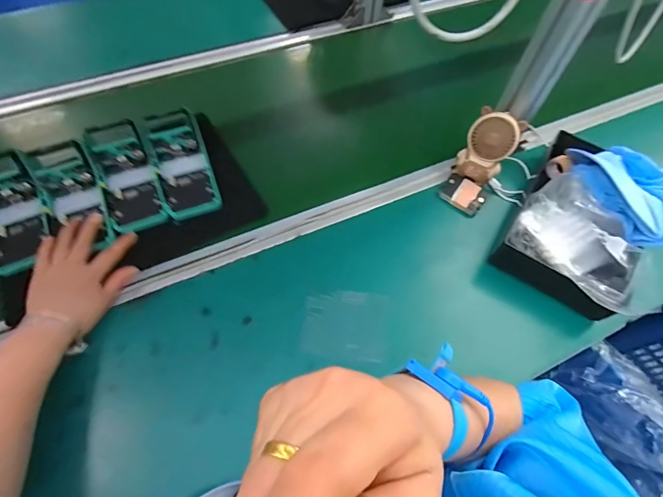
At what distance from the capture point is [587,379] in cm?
61.4

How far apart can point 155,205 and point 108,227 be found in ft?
0.219

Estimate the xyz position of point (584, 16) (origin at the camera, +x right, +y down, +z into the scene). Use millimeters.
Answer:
(288, -264, 415)

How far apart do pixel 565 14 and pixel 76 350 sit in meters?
0.688

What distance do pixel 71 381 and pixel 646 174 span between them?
2.449 ft

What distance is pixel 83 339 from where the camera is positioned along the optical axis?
428 mm

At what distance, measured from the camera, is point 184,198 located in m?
0.535

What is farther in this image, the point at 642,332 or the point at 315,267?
the point at 642,332

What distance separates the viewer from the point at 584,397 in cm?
60.2

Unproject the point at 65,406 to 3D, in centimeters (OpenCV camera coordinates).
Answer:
(-29.2, 17.3, 40.1)

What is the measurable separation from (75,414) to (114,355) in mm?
71

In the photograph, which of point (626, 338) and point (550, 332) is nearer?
point (550, 332)

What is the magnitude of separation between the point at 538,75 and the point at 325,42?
523 mm

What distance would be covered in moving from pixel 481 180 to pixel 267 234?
334 mm

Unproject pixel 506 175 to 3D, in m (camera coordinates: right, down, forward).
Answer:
(0.286, -0.119, 0.595)

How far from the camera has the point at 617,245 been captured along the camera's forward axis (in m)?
0.455

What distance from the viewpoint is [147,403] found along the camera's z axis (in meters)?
0.430

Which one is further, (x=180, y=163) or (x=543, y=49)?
(x=180, y=163)

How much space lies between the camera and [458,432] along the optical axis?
0.211 metres

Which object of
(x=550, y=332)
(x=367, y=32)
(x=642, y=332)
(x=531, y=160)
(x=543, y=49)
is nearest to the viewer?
(x=543, y=49)

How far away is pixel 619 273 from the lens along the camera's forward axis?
0.473 meters

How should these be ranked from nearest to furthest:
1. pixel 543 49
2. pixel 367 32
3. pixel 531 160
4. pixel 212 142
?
pixel 543 49
pixel 212 142
pixel 531 160
pixel 367 32

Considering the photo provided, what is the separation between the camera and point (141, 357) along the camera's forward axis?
0.430m
